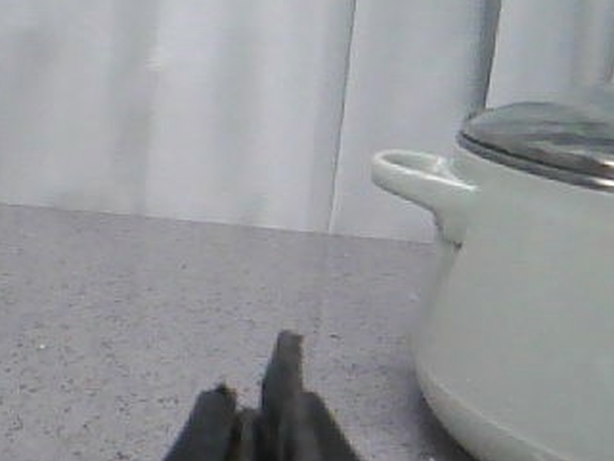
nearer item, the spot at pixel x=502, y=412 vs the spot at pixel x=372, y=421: The spot at pixel x=502, y=412.
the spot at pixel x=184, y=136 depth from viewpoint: 0.78 m.
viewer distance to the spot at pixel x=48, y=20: 0.74 m.
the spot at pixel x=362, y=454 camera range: 0.40 m.
